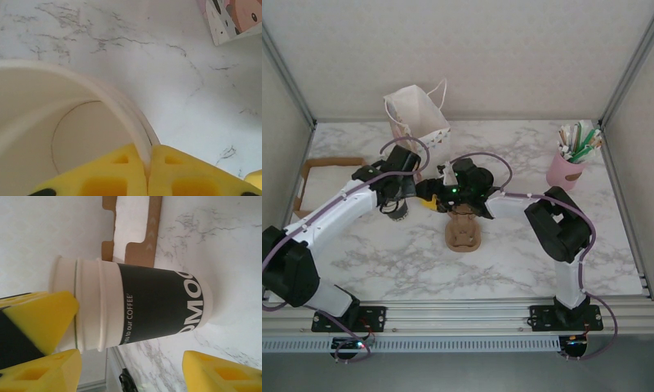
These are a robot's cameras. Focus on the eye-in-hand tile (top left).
[request] how much distance between gripper fingers and the top cup at pixel column 2, row 131
In centimeters, please.
[reply] 7.5 cm
